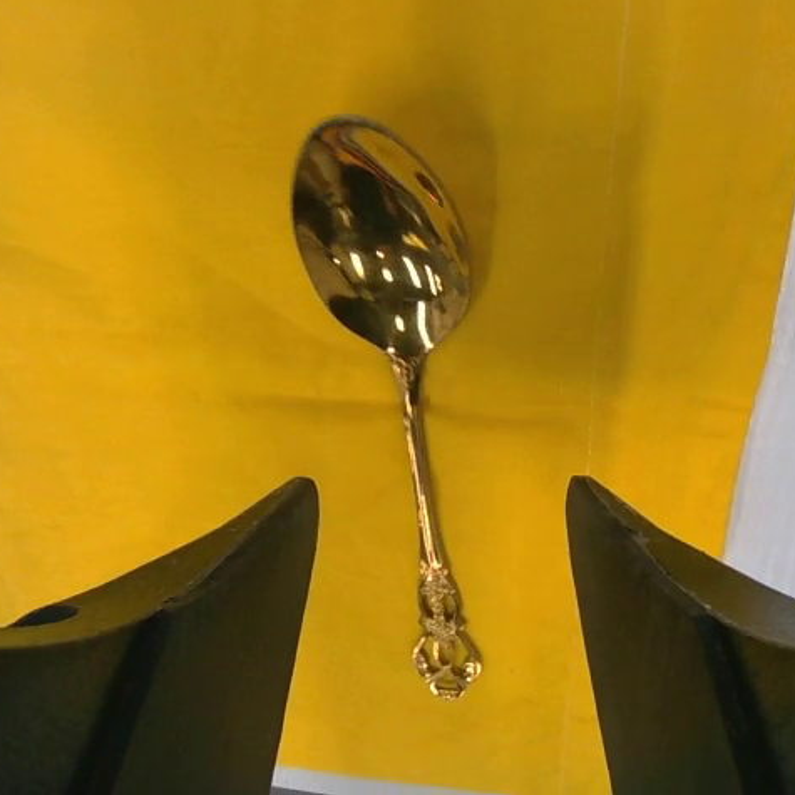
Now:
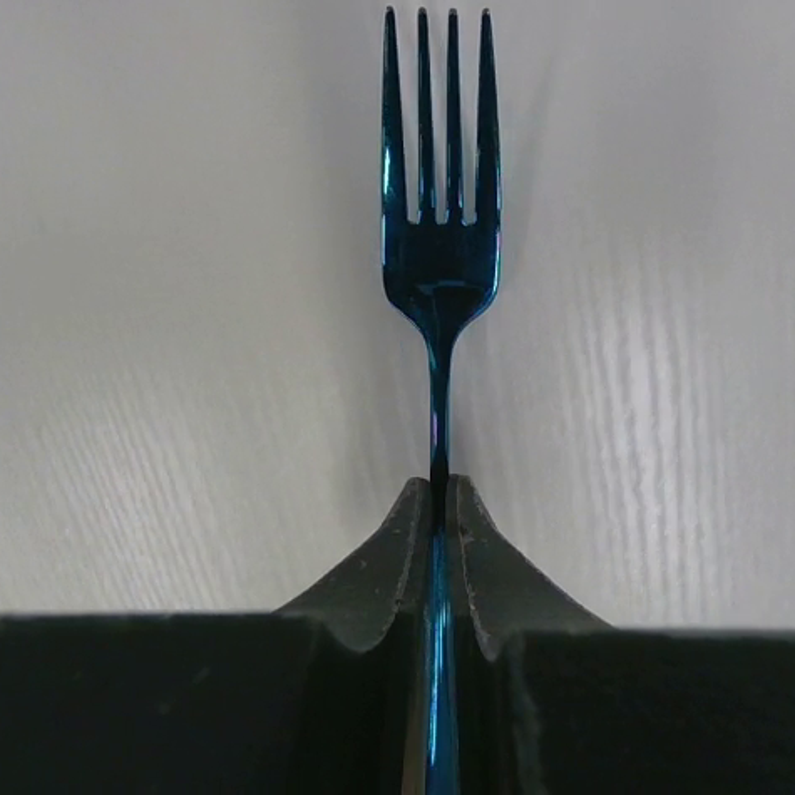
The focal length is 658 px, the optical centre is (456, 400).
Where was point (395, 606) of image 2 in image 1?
on the gripper
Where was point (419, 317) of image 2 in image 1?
moved
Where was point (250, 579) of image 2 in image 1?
out of view
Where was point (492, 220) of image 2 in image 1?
moved
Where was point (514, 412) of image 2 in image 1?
out of view
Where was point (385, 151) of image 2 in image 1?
out of view
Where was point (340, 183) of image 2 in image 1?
out of view
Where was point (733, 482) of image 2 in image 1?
out of view
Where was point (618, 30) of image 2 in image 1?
out of view
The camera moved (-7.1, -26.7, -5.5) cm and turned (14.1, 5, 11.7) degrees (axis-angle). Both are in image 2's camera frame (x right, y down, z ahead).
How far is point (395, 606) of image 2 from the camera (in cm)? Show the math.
Match in image 1: it moves with the camera, so can't triangulate
Estimated depth ≈ 7.9 cm
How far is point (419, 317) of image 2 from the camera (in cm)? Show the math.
Match in image 1: it moved, so can't triangulate
Estimated depth ≈ 13.6 cm
